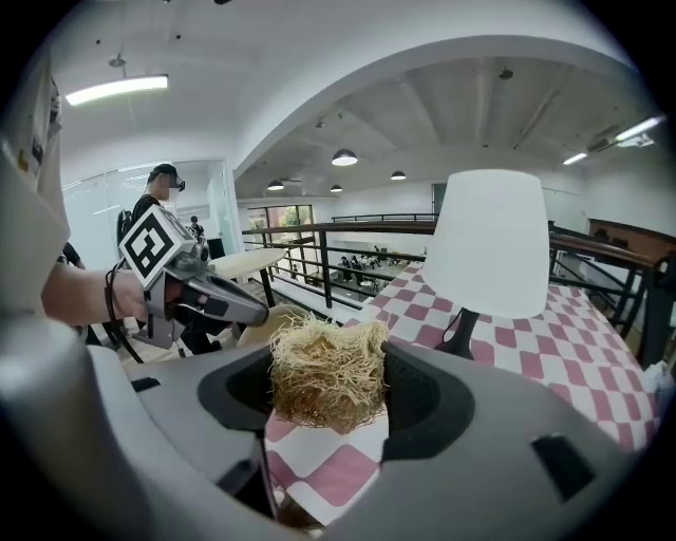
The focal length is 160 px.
Determine whether the point seen at 267,321 is positioned at a distance of less than 0.4 ft from the camera. Reply YES or NO.
Answer: NO
farther from camera: the point at 283,133 or the point at 395,192?
Answer: the point at 395,192
Is the point at 400,150 more than 30 ft from where the picture was taken? Reply YES or NO.
Answer: NO
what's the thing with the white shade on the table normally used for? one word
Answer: Lighting
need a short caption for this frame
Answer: Gripper holding a tangled fibrous bundle
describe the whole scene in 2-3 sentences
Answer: A gripper's jaws hold a tangled, straw-colored fibrous bundle above a pink and white checkered tablecloth, with a white-shaded lamp standing on the table. On the left, an arm holds a second gripper with a black and white marker cube on it, and a person in a black cap stands behind. The space is a white-walled upper level with dark railings overlooking a lower area where people are gathered.
Please report the distance between the lens and the point at 376,247.
Answer: roughly 24.0 ft
